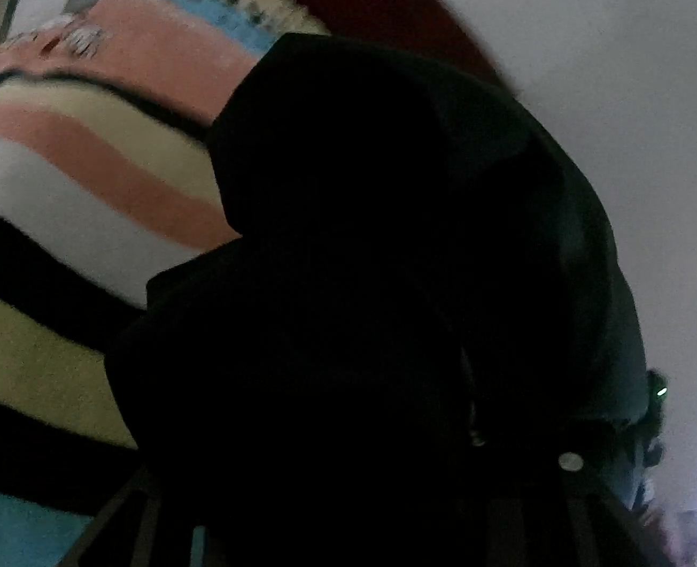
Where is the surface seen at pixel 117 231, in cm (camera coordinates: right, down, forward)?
(-15.5, -3.5, 17.8)

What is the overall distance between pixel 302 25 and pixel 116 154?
45.18 inches

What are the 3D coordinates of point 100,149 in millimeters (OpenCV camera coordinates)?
(-199, -107, 190)

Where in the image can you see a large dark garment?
[371, 278]

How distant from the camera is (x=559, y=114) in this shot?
1235 millimetres

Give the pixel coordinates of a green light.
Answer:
(659, 393)

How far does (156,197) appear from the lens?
216 mm

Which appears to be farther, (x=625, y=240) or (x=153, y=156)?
(x=625, y=240)

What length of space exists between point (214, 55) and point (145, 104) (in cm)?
28.4

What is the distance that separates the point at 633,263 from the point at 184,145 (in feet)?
4.223

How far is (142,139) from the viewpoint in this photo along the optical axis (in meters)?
0.233

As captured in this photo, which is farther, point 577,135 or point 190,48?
point 577,135

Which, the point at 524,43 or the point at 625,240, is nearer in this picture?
the point at 625,240

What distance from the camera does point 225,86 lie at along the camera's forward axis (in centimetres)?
40.5

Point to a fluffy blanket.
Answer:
(51,187)

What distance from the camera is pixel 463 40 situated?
116.6cm

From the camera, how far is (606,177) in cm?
98.1

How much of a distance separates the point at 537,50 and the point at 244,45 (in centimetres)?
159.9

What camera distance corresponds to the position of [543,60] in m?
1.282

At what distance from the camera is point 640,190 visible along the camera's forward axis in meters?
0.852

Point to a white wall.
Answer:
(639, 144)
